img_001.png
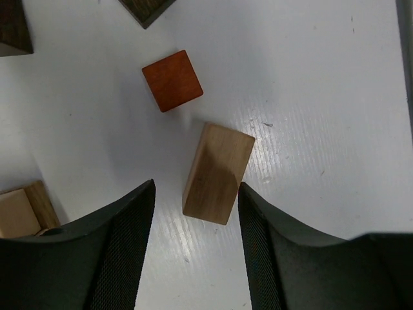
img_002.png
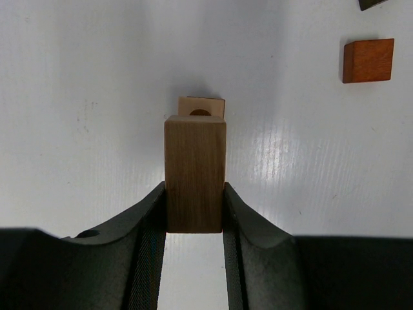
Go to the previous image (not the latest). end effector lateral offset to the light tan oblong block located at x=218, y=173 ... 0.5 in right
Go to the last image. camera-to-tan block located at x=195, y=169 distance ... 4.9 in
